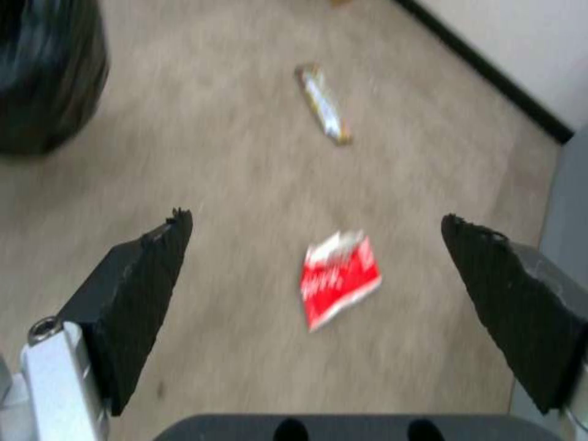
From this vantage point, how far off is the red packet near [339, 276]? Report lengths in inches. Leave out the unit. 20.6
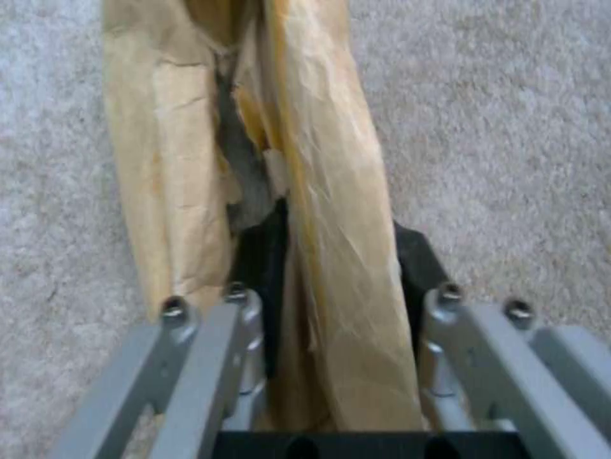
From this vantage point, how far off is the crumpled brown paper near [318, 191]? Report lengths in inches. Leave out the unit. 3.5
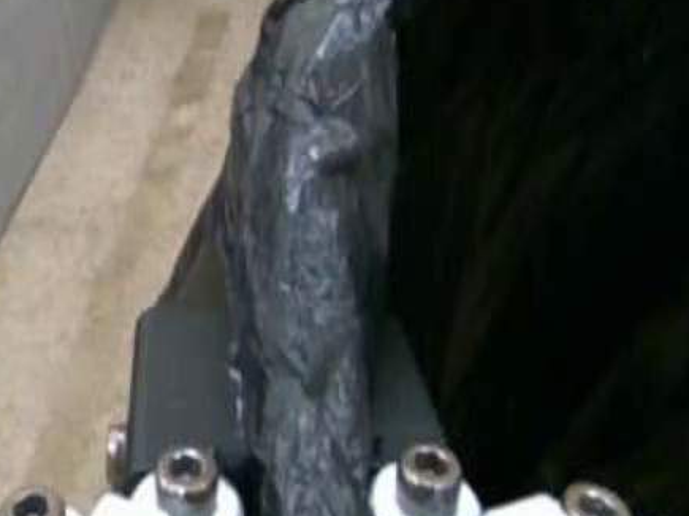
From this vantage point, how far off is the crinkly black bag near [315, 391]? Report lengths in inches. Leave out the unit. 3.7
